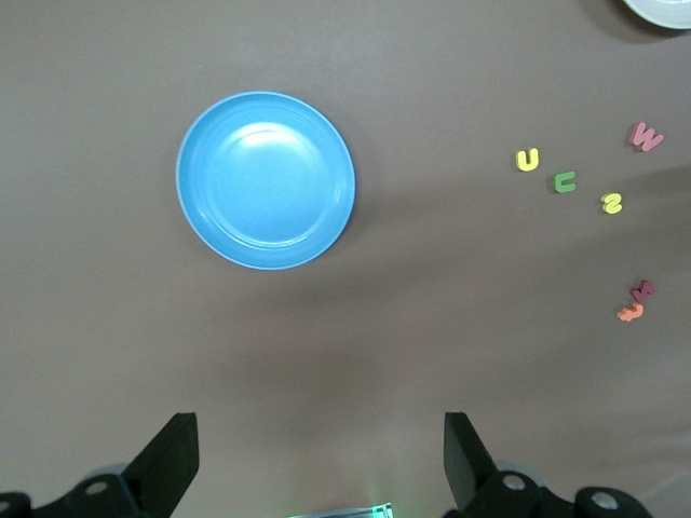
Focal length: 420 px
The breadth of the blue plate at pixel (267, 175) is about 19.6 centimeters.
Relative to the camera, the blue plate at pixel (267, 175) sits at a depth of 47.9 centimeters.
